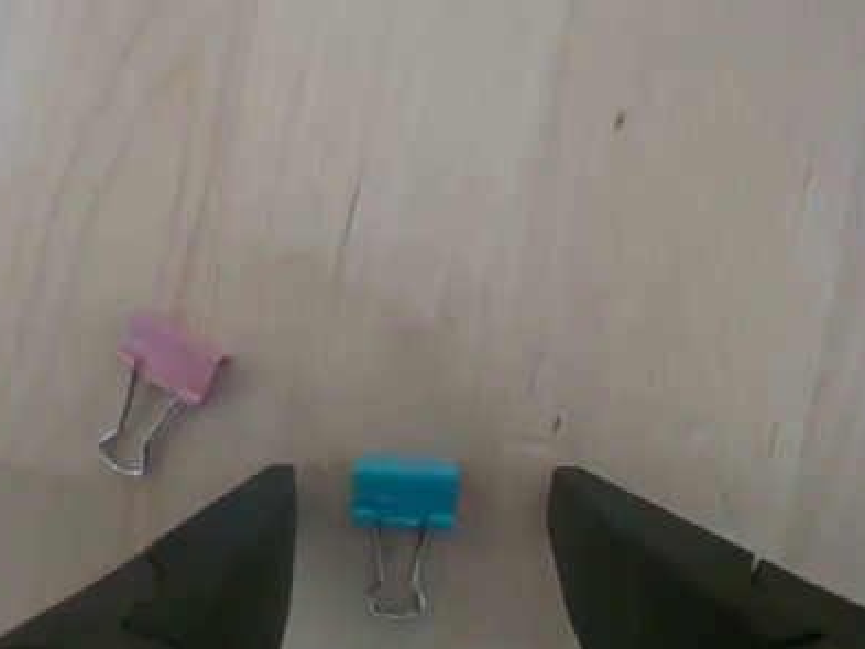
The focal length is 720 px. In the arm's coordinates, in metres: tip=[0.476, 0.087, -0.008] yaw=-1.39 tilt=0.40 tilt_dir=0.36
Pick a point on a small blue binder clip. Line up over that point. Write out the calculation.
Small blue binder clip: pixel (403, 485)
Going straight down, the gripper lands at: (428, 517)
Error right in the image ≈ -0.004 m
Error up in the image ≈ 0.006 m
Image right, in the arm's axes = (cos(yaw), sin(yaw)) = (cos(-1.39), sin(-1.39)) = (0.180, -0.984)
Image up, in the arm's axes = (-sin(yaw), cos(yaw)) = (0.984, 0.180)
Move = error right × image right + error up × image up = -0.004 × (0.180, -0.984) + 0.006 × (0.984, 0.180) = (0.005, 0.005) m
Target = tip + move = (0.476, 0.087) + (0.005, 0.005) = (0.481, 0.092) m
Distance to move = √(0.005² + 0.005²) = 0.007 m
Already lined up (within 0.02 m)? 0.007 < 0.02, so yes
